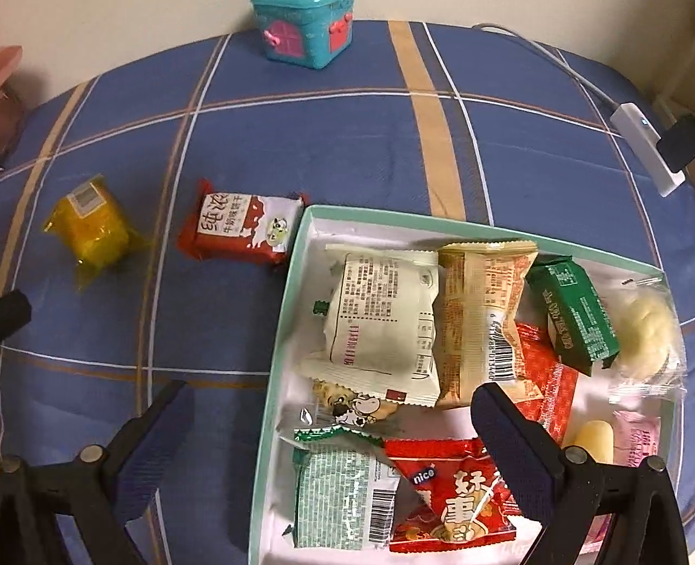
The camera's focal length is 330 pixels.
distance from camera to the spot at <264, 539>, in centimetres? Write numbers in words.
Fifteen centimetres.
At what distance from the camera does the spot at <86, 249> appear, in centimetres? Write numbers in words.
Eighteen centimetres.
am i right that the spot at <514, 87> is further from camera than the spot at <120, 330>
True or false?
True.
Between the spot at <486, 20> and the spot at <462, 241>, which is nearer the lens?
The spot at <462, 241>.
